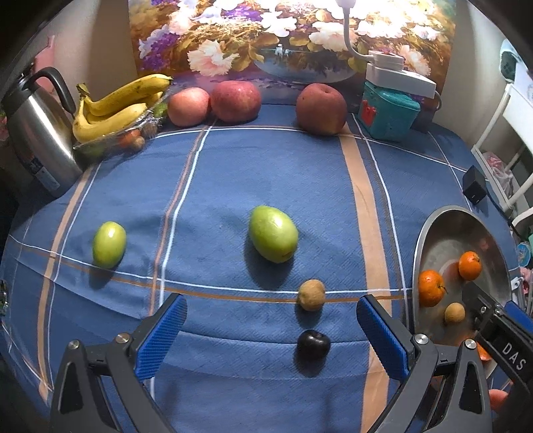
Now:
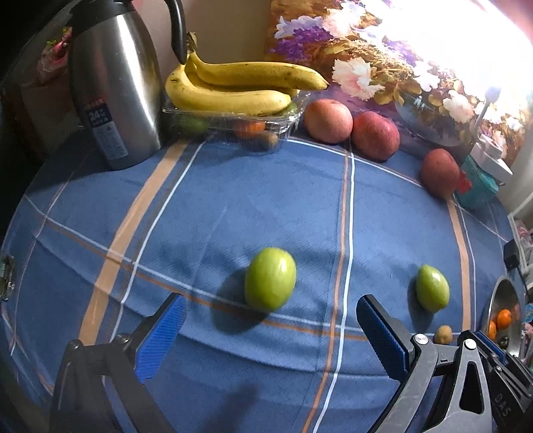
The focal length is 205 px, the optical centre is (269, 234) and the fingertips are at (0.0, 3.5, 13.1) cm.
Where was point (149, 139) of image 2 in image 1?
[72, 170]
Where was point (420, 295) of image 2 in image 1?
[253, 242]
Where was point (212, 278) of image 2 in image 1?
[90, 253]
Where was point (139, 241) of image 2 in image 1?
[63, 241]
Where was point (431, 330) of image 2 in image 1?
[289, 286]
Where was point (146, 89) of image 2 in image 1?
[60, 137]
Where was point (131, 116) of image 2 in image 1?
[56, 158]
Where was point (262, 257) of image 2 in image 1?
[99, 230]
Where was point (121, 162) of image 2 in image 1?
[58, 191]
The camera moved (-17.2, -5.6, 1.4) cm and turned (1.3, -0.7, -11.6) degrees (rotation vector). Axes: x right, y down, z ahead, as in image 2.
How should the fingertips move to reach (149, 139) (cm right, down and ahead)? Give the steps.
In image 1: (72, 170)
Lens distortion: too large to triangulate
Depth by eye ≈ 21.7 cm
Right of the camera ≈ -16.1 cm
Down from the camera ≈ -12.7 cm
From the fingertips = (right, down, depth) - fingertips = (-16.1, -12.7, 21.7) - (0.0, 3.5, 13.1) = (-16.1, -16.2, 8.6) cm
Between the fingers? no
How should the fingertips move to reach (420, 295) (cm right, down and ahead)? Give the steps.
In image 1: (253, 242)
Lens distortion: too large to triangulate
Depth by eye ≈ 16.5 cm
Right of the camera ≈ 15.8 cm
Down from the camera ≈ 6.4 cm
From the fingertips = (right, down, depth) - fingertips = (15.8, 6.4, 16.5) - (0.0, 3.5, 13.1) = (15.8, 2.9, 3.4) cm
Between the fingers? no
